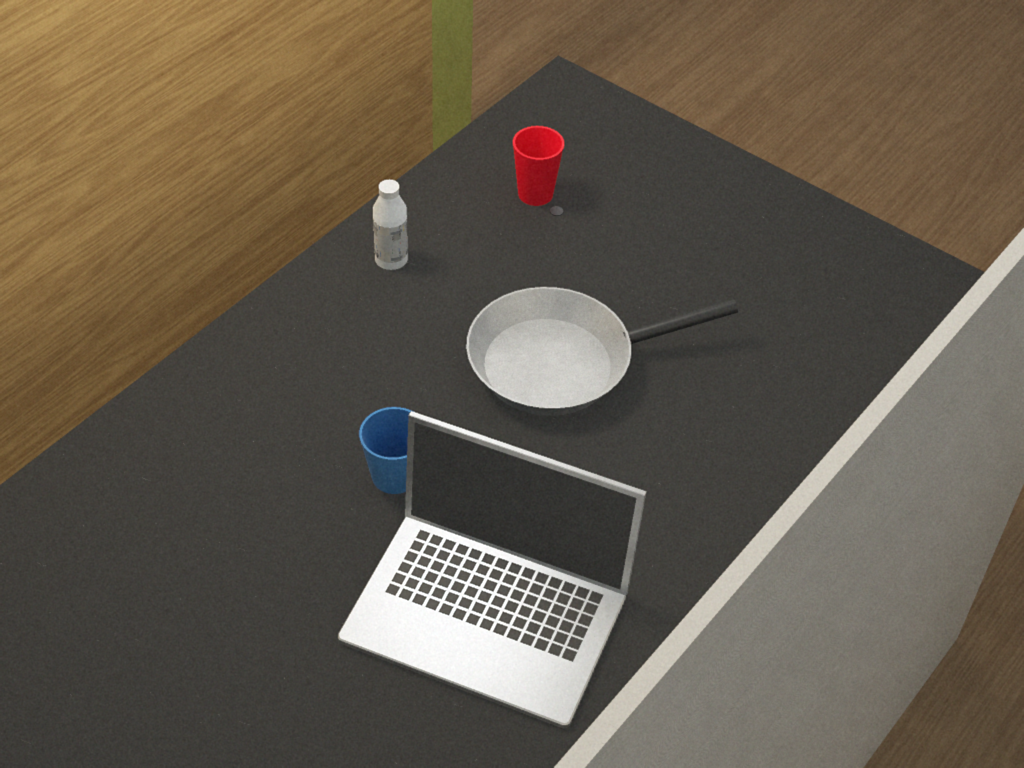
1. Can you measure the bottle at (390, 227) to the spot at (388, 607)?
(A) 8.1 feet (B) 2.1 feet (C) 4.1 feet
B
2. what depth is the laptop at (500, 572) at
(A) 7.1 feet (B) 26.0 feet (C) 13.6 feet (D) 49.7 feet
A
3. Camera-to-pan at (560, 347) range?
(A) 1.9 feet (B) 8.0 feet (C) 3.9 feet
B
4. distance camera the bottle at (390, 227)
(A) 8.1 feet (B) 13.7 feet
A
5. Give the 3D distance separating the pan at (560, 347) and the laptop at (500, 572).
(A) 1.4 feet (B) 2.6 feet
A
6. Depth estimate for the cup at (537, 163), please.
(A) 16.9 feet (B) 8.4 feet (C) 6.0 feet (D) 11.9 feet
B
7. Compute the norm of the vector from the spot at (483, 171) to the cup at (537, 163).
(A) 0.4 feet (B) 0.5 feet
B
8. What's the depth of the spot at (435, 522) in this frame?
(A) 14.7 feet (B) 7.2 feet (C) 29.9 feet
B
